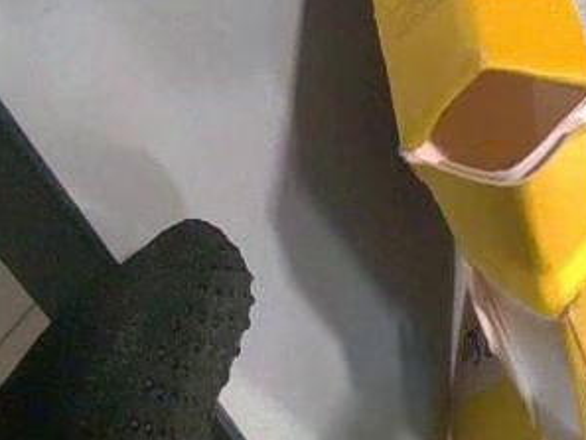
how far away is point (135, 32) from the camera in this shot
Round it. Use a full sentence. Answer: The depth of point (135, 32) is 12 cm.
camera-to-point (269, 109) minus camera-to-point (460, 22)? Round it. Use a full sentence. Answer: The distance from the camera to point (269, 109) exceeds that to point (460, 22) by 3 cm.
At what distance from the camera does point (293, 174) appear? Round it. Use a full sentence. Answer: The z-distance from the camera to point (293, 174) is 15 cm.
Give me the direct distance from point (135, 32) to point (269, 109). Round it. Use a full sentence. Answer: The direct distance between point (135, 32) and point (269, 109) works out to 3 cm.
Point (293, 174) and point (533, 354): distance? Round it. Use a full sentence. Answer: From point (293, 174) to point (533, 354) it is 6 cm.
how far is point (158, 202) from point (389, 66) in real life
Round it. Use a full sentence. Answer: As the crow flies, point (389, 66) to point (158, 202) is 4 cm.
